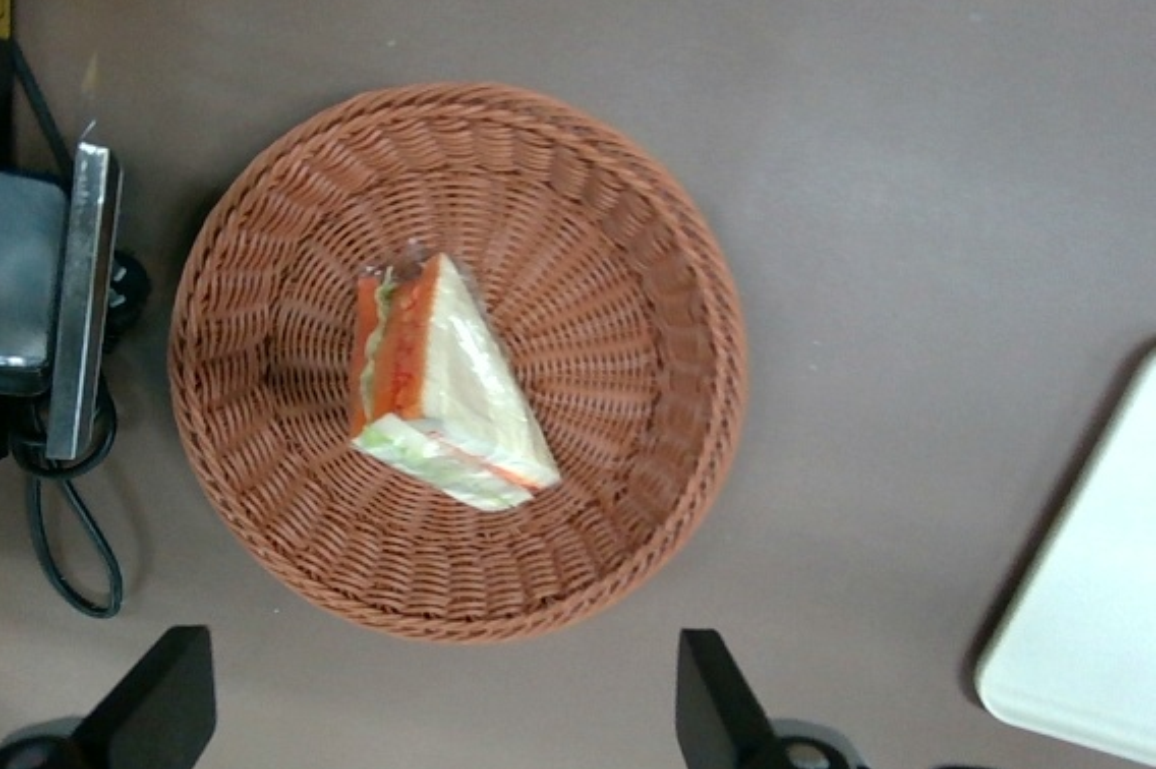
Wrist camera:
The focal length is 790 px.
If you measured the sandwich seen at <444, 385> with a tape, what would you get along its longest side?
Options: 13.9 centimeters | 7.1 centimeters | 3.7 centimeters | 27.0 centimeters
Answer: 13.9 centimeters
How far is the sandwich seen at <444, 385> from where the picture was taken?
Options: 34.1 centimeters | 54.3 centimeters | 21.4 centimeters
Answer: 34.1 centimeters
